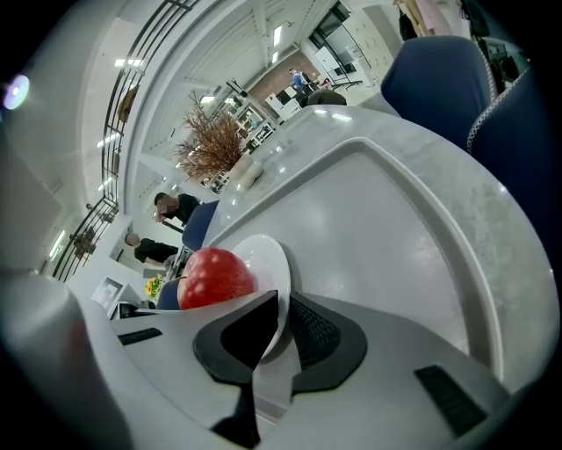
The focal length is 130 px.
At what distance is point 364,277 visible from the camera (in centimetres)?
8.5

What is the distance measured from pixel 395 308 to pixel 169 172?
3251mm

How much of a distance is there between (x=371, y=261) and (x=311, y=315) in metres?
0.058

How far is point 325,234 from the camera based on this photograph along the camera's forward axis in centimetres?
12.5

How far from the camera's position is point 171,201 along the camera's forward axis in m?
1.173

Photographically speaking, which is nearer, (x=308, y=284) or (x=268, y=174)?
(x=308, y=284)

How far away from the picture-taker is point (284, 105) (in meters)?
3.285

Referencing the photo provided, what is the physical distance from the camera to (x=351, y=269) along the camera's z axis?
9.4cm

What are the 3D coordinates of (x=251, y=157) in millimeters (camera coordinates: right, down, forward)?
(-90, -202, 356)

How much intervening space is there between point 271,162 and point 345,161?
0.283m

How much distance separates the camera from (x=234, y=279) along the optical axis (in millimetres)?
127

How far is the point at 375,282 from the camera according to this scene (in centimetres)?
7.8

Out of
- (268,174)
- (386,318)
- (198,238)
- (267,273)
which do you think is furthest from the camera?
(198,238)

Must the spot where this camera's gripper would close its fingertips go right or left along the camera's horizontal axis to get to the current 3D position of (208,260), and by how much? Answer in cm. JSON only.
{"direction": "left", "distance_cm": 6.9}

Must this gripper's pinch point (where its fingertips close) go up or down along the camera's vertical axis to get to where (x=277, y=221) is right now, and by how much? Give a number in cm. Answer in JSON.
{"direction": "up", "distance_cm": 6.1}

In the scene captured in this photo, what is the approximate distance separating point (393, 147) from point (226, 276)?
243 mm

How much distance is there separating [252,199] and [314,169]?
0.204 meters

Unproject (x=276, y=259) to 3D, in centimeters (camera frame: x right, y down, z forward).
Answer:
(-0.7, 3.5, 14.1)

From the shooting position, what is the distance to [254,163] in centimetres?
36.3

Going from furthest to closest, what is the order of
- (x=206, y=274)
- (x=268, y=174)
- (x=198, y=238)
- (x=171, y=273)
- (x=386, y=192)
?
(x=171, y=273) > (x=198, y=238) > (x=268, y=174) > (x=206, y=274) > (x=386, y=192)

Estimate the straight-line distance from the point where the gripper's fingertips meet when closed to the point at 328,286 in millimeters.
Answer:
46

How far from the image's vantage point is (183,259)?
91.0 cm

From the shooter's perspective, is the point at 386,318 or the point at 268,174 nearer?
the point at 386,318

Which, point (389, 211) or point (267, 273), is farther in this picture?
point (267, 273)

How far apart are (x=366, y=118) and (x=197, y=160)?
1.314 ft

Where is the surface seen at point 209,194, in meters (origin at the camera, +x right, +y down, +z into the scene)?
(-1.543, -0.686, 2.561)

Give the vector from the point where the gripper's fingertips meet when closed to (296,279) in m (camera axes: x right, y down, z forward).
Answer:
(0.021, -0.002, 0.018)
